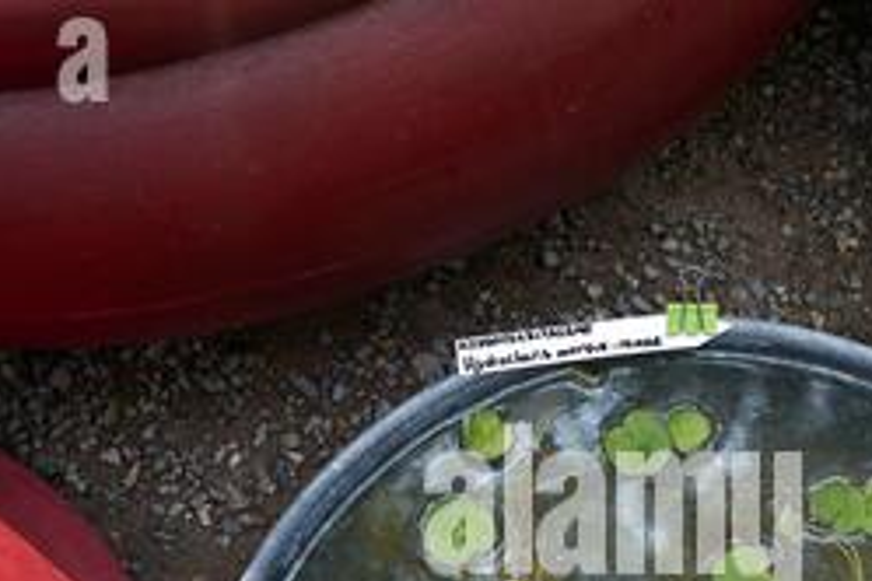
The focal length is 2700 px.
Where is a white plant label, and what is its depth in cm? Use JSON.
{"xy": [590, 341], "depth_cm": 130.6}
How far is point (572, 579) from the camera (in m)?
1.31
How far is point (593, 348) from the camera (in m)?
1.31
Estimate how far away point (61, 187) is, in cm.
114.8
